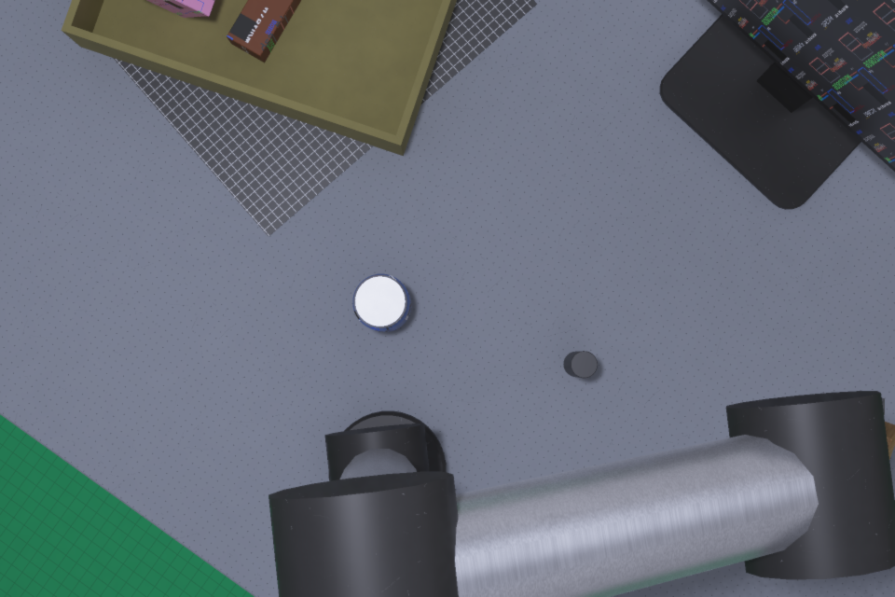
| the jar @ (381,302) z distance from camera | 4.5 feet |
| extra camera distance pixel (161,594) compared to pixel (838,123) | 2.4 feet |
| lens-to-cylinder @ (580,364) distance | 4.5 feet |
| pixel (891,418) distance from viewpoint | 4.8 feet |
